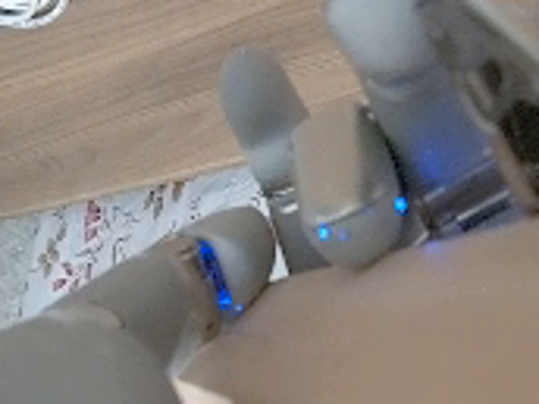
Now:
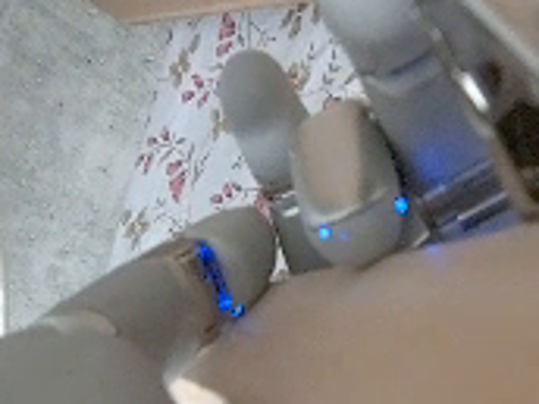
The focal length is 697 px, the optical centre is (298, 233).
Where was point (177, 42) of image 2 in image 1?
[44, 232]
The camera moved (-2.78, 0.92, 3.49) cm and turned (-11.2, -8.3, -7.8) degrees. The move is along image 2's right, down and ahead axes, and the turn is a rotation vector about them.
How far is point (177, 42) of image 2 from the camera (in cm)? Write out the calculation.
Match in image 1: (44, 232)
Lens distortion: small, but non-square pixels can throw off triangulation
Estimated depth ≈ 94.2 cm
